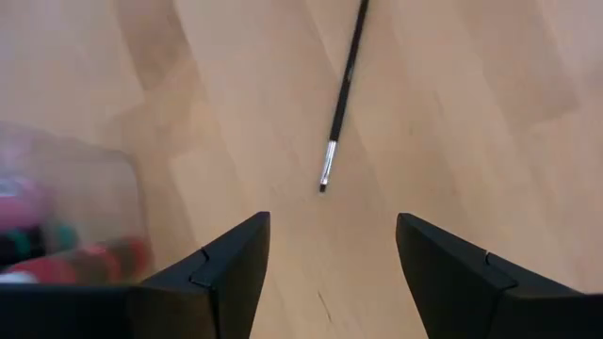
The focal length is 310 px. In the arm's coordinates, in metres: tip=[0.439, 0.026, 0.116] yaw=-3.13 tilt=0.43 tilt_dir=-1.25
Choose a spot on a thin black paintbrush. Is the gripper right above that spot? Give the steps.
Thin black paintbrush: at (342, 102)
Spot straight below the gripper: (340, 208)
Offset right in the image ≈ 0.003 m
Offset up in the image ≈ 0.075 m
Image right, in the arm's axes = (cos(yaw), sin(yaw)) = (cos(-3.13), sin(-3.13)) = (-1.000, -0.012)
Image up, in the arm's axes = (-sin(yaw), cos(yaw)) = (0.012, -1.000)
Move = offset right × image right + offset up × image up = 0.003 × (-1.000, -0.012) + 0.075 × (0.012, -1.000) = (-0.002, -0.075) m
Target = tip + move = (0.439, 0.026) + (-0.002, -0.075) = (0.437, -0.049) m
Distance to move = √((-0.002)² + (-0.075)²) = 0.075 m
Lined up (within 0.02 m)? 0.075 ≥ 0.02, so no
